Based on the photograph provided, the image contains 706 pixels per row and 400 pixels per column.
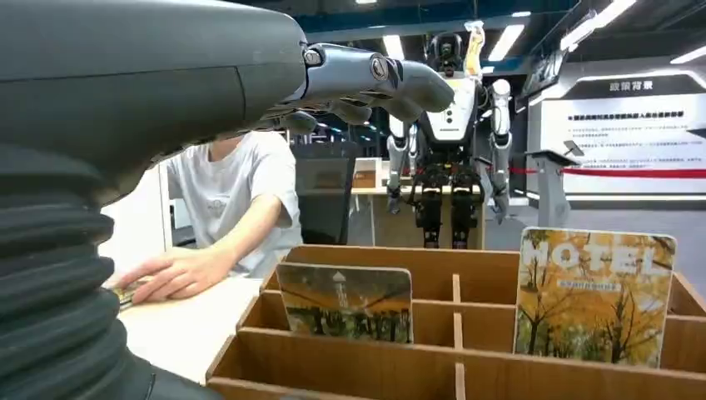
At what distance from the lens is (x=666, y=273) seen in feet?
0.401

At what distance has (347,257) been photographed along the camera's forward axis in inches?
7.12

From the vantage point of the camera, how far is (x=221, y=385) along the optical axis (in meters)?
0.127

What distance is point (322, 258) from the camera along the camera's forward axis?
7.22 inches

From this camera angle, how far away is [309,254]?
185 mm
